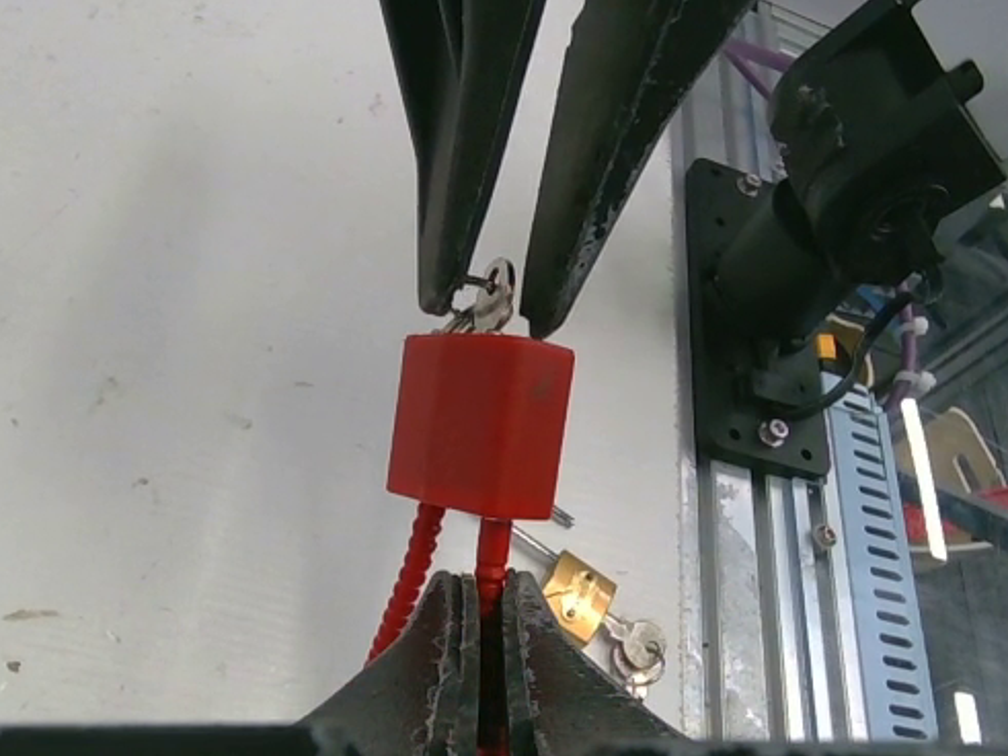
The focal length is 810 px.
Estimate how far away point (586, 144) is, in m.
0.126
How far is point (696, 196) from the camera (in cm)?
44.3
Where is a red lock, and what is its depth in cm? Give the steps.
Location: (481, 397)
Opposite edges: (468, 512), (491, 335)
Apparent size = sqrt((491 - 468)**2 + (512 - 335)**2) = 178 px
True size ~ 2.9 cm
Distance = focal length * true size / apparent size = 810 * 2.9 / 178 = 13.2 cm
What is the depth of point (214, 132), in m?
0.362
